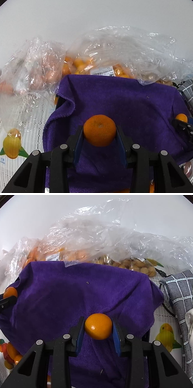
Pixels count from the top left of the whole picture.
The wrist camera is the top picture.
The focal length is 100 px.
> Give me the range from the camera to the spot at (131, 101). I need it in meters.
0.212 meters
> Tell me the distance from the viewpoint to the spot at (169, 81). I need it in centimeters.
27.3 centimeters
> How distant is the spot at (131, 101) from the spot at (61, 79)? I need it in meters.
0.161 meters
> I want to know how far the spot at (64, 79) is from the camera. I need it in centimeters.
18.8 centimeters
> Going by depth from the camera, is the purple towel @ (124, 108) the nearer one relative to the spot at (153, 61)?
yes
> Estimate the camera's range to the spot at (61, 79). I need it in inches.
7.4 inches
